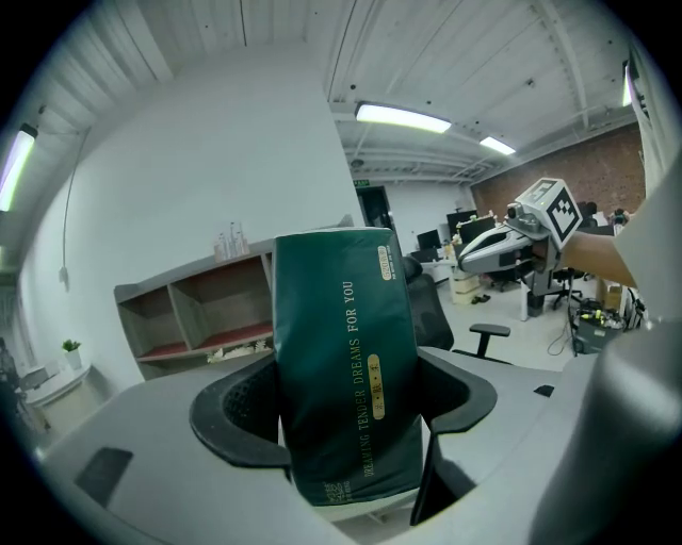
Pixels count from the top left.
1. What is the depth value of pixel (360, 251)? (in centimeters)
10.2 cm
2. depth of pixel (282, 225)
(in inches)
20.7 in
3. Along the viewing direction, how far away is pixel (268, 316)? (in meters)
0.509 m
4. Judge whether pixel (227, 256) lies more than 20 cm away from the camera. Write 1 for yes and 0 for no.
1
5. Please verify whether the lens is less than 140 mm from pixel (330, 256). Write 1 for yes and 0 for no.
1
